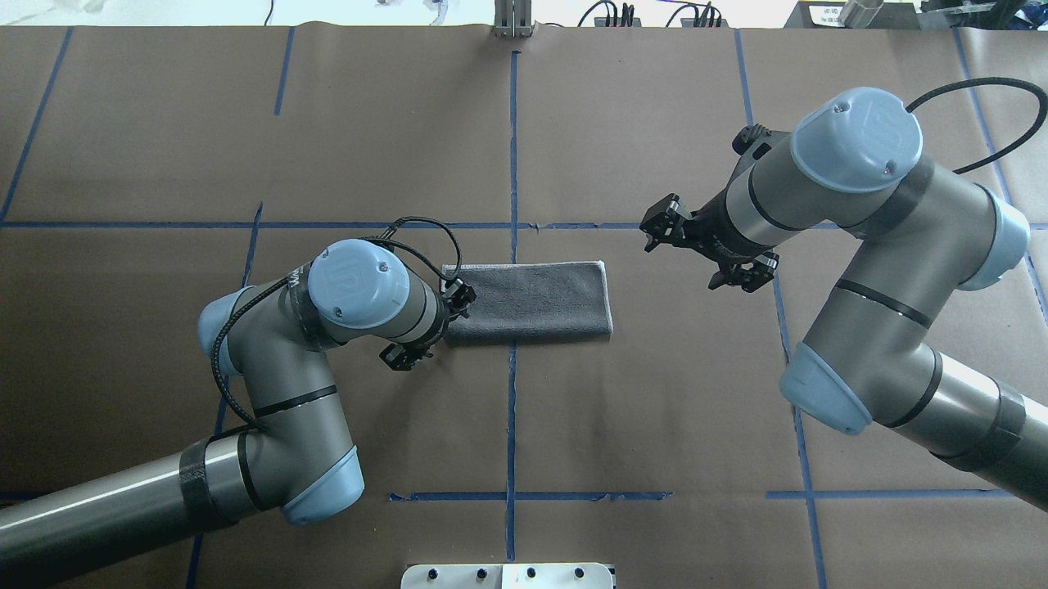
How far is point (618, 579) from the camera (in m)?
0.72
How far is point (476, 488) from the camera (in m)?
0.76
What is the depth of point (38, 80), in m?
0.98
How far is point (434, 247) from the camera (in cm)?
88.1
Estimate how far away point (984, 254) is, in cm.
43.0
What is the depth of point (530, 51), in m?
1.02
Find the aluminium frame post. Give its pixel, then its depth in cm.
(512, 18), 99.2 cm
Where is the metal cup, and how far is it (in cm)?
(856, 14), 106.9 cm
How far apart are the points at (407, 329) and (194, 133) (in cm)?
64.3
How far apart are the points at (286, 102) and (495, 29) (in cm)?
38.4
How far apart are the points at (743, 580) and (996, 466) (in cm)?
37.3
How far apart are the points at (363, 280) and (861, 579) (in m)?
0.72
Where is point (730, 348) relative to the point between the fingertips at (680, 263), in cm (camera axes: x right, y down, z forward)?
10.4, 11.8, 11.9
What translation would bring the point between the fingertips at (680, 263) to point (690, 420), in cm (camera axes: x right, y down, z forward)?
3.6, 21.3, 8.4
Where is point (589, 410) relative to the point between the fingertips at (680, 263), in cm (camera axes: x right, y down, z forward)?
-10.4, 20.0, 8.6
